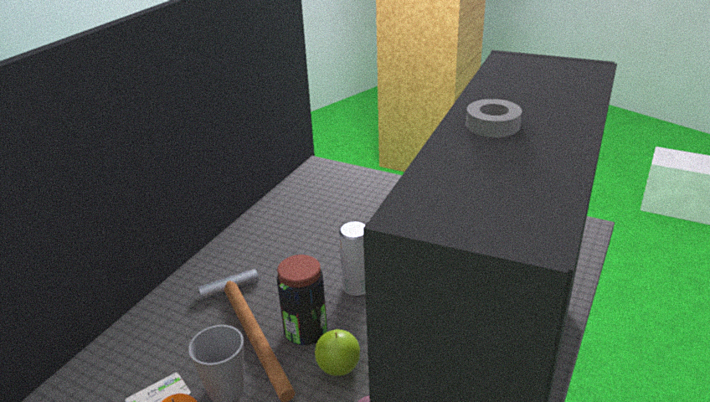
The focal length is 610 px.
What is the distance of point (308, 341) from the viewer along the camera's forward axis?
1008mm

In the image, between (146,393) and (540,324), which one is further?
(146,393)

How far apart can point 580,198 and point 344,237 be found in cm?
55.6

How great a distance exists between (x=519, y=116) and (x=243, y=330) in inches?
24.82

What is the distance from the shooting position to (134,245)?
3.561ft

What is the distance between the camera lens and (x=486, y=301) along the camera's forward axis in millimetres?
505

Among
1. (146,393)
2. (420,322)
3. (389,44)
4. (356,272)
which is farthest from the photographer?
(389,44)

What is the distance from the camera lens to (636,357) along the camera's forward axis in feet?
6.29

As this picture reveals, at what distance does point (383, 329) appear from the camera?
1.879ft

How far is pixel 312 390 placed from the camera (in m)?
0.94

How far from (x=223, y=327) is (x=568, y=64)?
0.63 m

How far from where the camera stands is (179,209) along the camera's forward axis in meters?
1.17

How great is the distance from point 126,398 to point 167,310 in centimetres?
19.8

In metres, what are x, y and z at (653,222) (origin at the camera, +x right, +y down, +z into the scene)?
(1.239, 0.089, 2.526)

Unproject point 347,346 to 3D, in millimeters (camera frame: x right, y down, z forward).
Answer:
(-12, 222, 932)

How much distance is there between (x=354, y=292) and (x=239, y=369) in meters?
0.28

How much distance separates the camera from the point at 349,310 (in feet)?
3.57

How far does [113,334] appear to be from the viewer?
105.9cm

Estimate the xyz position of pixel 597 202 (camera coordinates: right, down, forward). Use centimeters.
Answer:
(106.3, 0.6, 267.0)

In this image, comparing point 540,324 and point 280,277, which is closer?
point 540,324

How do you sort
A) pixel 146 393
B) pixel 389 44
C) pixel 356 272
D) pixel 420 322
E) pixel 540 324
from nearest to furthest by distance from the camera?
pixel 540 324
pixel 420 322
pixel 146 393
pixel 356 272
pixel 389 44

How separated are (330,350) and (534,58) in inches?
20.55

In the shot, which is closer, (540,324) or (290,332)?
(540,324)
